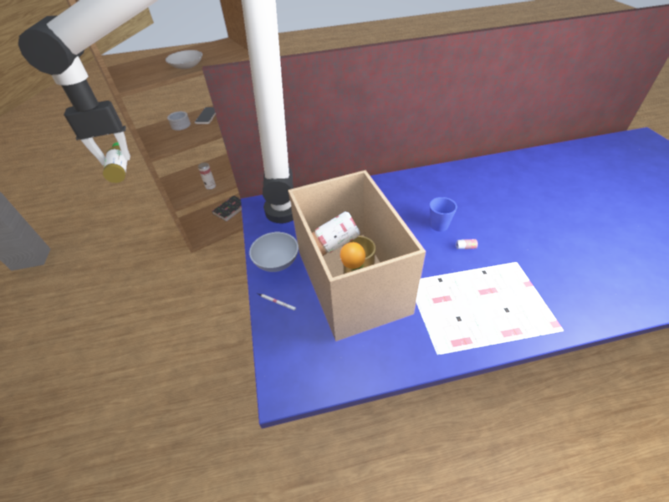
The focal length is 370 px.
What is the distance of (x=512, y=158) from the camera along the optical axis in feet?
4.30

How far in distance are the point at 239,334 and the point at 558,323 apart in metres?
1.28

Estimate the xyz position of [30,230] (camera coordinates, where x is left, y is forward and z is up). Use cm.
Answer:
(162.2, 199.2, 10.9)

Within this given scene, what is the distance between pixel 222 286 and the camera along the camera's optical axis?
1884 mm

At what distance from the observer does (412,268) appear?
76.1cm

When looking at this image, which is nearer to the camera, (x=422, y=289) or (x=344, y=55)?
(x=422, y=289)

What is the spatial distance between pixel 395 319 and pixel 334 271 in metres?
0.21

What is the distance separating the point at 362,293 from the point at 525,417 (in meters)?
1.05

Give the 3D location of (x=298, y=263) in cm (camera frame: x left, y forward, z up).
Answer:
(9.8, 102.6, -3.3)

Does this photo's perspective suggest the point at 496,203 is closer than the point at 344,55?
No

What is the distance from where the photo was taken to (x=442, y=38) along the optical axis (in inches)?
42.68

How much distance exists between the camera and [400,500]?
123.0cm

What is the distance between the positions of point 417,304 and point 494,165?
2.189ft

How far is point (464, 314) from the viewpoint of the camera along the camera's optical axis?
88.8cm

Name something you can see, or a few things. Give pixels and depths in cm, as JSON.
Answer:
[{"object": "bottle", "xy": [114, 165], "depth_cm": 93.9}, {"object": "cup", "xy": [441, 219], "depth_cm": 103.8}, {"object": "bowl", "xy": [274, 251], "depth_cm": 105.2}, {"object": "jar", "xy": [335, 233], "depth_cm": 86.2}]

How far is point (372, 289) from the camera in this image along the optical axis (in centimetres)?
76.1

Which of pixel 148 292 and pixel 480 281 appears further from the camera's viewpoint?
pixel 148 292

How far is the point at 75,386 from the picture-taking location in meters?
1.56
